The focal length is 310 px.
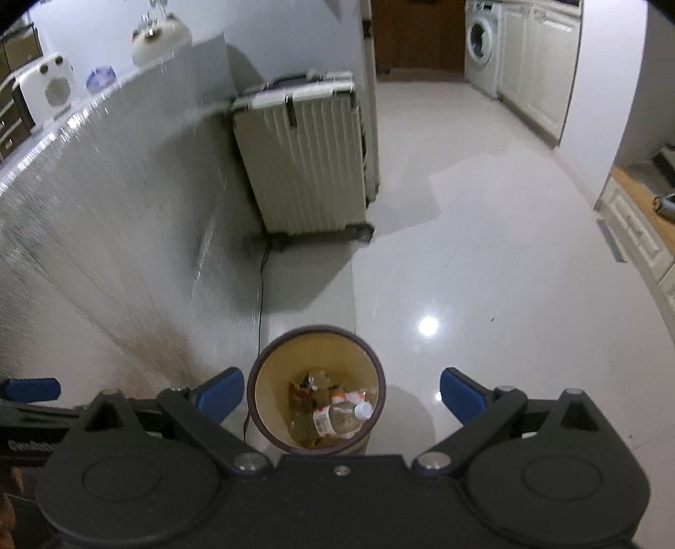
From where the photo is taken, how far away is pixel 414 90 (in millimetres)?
2043

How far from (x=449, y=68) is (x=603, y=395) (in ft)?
9.49

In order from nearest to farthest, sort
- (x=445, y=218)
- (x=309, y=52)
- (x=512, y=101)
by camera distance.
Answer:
(x=309, y=52) → (x=445, y=218) → (x=512, y=101)

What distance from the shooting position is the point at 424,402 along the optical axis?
28.79 inches

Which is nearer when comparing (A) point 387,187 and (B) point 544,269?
(B) point 544,269

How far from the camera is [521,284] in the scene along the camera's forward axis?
899 millimetres

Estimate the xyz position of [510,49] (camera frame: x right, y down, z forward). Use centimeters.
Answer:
(109.8, -161.9, 138.5)

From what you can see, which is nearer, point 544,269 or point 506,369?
point 506,369

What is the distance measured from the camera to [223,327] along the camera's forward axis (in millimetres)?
650

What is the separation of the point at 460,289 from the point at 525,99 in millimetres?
1545

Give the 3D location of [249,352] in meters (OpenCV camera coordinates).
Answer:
(-0.245, 0.152, 0.776)

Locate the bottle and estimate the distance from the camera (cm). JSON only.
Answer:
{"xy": [341, 415], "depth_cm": 56.1}

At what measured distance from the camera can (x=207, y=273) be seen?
59.7 cm

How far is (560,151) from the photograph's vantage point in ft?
4.16

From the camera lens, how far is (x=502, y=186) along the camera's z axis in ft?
3.96

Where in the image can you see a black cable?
[263,261]

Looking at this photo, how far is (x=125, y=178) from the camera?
1.112 ft

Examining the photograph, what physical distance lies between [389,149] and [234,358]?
126.4 centimetres

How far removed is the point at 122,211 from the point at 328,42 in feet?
2.51
